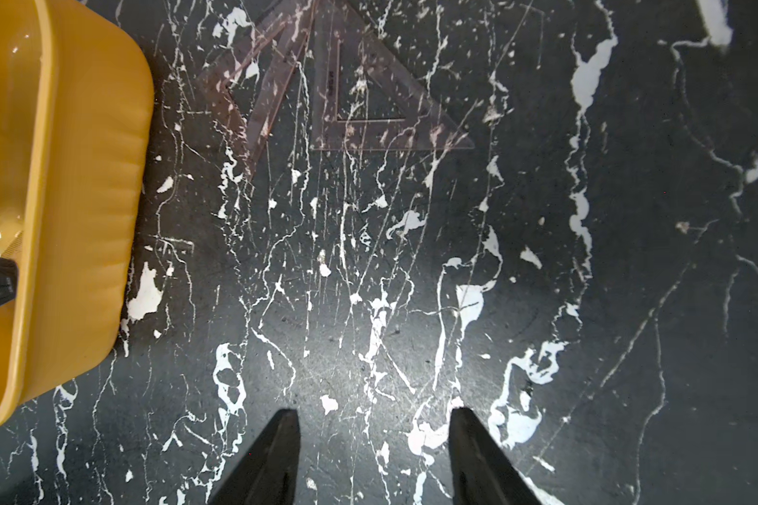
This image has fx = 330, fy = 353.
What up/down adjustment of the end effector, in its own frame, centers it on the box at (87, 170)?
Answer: 0.038 m up
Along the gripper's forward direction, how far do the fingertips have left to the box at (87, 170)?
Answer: 0.115 m
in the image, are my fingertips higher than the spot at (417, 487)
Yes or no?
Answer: Yes
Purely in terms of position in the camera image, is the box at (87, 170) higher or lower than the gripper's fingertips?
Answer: Higher
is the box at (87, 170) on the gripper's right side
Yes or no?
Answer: No
